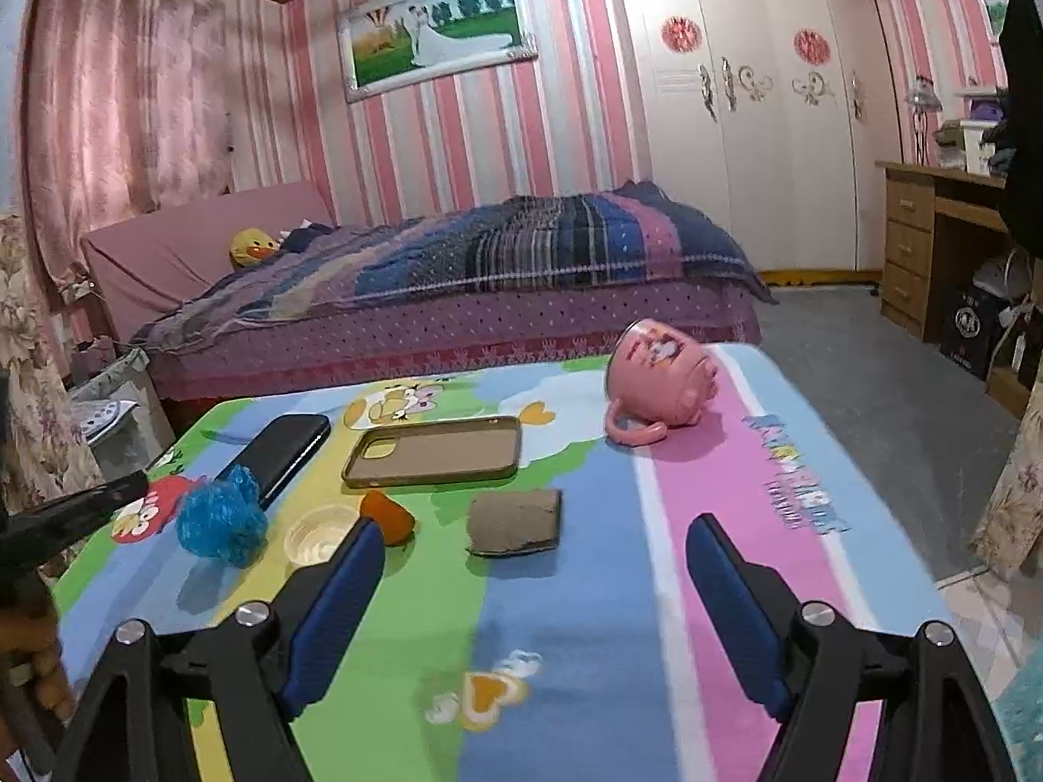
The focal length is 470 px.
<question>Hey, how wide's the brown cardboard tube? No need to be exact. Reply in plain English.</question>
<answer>A gripper closing on the brown cardboard tube needs an opening of about 56 mm.</answer>
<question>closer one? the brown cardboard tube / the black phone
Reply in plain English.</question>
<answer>The nearer to the camera, of the brown cardboard tube and the black phone, is the brown cardboard tube.</answer>
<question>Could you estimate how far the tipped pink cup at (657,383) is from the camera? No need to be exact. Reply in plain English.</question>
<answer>The tipped pink cup at (657,383) lies at roughly 342 mm from the camera.</answer>
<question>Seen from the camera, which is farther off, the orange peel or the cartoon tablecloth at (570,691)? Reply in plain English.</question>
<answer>Looking at the orange peel and the cartoon tablecloth, the one further back is the orange peel.</answer>
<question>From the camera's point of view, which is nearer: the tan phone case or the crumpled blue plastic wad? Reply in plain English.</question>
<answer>Of the crumpled blue plastic wad and the tan phone case, the one nearer the lens is the crumpled blue plastic wad.</answer>
